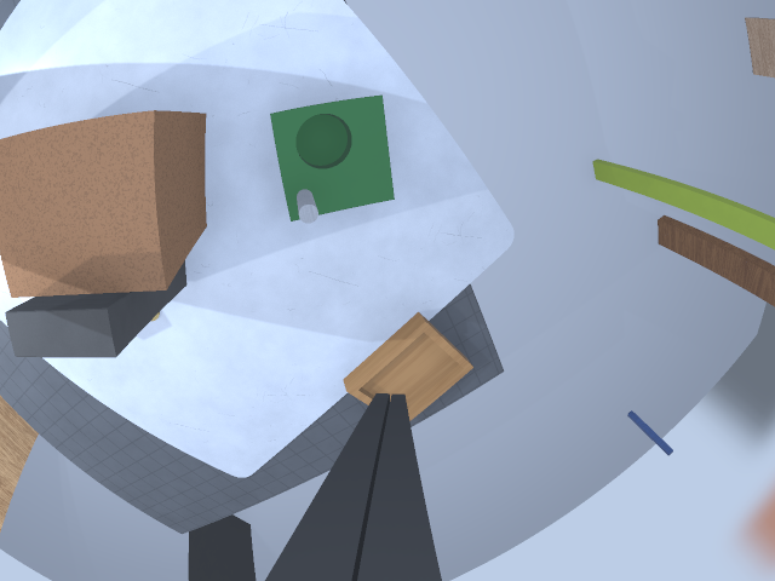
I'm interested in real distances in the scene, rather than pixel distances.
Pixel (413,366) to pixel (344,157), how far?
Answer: 23 centimetres
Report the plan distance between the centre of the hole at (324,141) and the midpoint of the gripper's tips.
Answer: 8 centimetres
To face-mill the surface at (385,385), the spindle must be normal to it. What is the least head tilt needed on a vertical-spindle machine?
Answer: 0 deg
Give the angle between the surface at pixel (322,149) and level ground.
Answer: 0 deg
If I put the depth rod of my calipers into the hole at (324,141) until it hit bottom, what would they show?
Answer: 2 centimetres
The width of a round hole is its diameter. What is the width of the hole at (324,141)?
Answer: 4 centimetres
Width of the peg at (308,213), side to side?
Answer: 1 centimetre
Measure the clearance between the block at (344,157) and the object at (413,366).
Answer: 13 centimetres
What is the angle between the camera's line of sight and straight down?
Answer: 30 deg
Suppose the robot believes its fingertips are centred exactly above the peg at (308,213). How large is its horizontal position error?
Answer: 5 centimetres
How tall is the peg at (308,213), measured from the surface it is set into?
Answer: 5 centimetres
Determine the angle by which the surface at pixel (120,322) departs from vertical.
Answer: 0 deg
